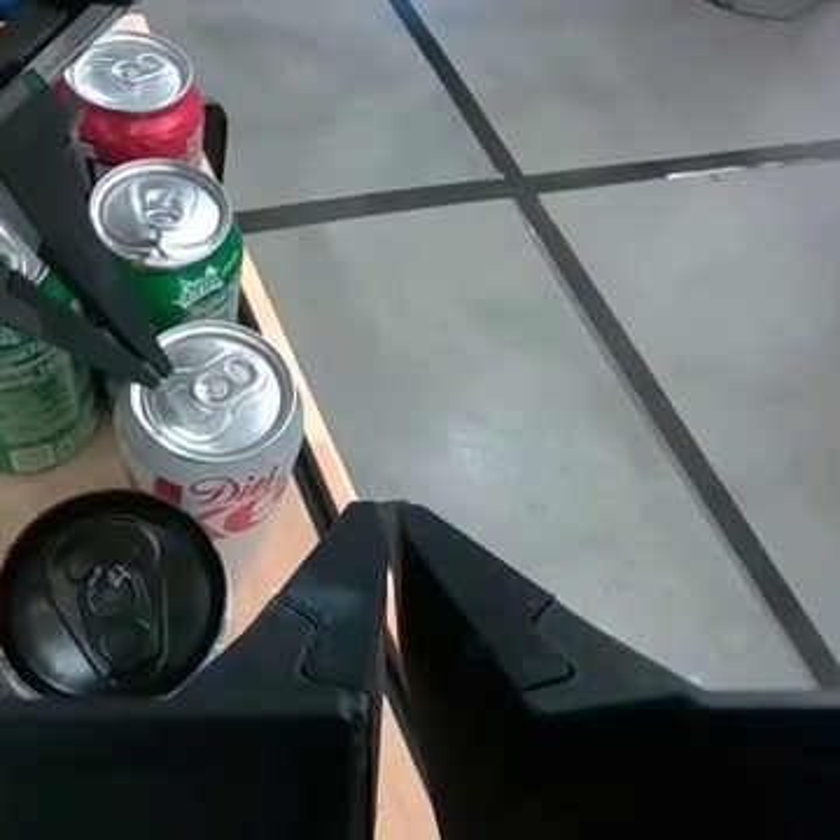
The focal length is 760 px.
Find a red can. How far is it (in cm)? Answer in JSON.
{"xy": [131, 82], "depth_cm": 32.0}
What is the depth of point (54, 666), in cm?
16.9
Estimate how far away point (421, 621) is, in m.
0.09
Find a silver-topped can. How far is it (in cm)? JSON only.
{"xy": [162, 208], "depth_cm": 28.1}
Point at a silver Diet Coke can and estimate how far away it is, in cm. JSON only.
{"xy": [208, 428], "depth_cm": 24.4}
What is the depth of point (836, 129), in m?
2.41
